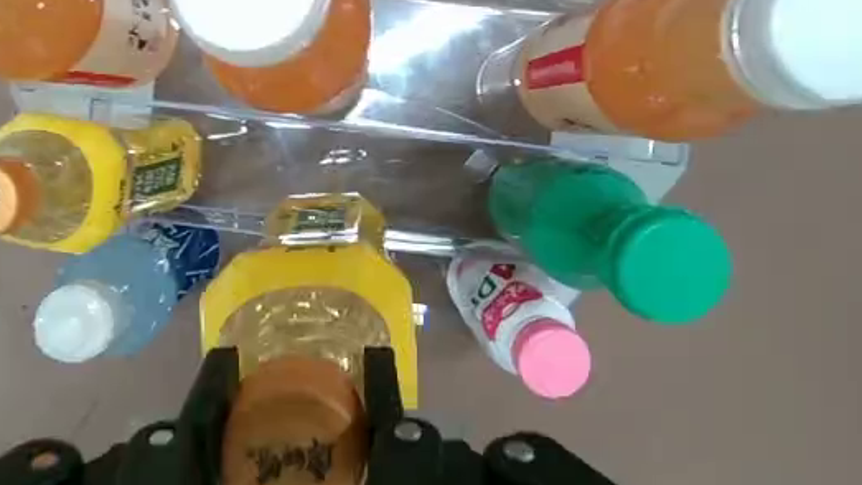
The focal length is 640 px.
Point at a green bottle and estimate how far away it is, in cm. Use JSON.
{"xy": [585, 221], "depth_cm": 29.2}
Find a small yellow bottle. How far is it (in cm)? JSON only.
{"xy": [58, 183], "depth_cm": 25.7}
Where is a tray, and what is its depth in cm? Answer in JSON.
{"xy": [439, 106], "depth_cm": 34.7}
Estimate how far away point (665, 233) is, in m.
0.239
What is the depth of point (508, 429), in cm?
55.0
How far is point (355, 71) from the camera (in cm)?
22.7
